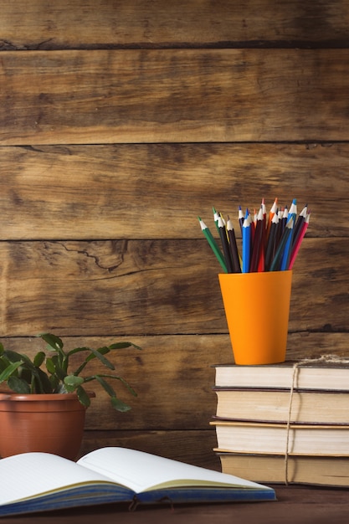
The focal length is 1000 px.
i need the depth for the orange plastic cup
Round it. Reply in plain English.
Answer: 1.18 m or so.
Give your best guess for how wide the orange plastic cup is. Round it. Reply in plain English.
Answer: That'd be about 0.07 m.
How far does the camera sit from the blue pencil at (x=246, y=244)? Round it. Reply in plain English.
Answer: Roughly 1.17 m.
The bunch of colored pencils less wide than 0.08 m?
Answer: no
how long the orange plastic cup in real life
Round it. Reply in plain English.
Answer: It's about 0.11 m long.
